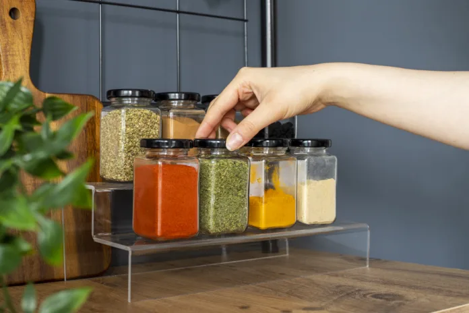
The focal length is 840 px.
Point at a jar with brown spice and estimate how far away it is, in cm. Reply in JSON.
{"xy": [126, 131], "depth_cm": 78.8}
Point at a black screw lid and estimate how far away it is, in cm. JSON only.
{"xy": [167, 143], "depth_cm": 73.0}
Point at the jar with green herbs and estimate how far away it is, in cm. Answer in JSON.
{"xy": [222, 188], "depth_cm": 78.0}
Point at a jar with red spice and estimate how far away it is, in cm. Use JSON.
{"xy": [166, 190], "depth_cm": 74.2}
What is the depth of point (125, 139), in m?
0.79
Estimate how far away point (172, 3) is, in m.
0.99
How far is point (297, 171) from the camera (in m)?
0.87
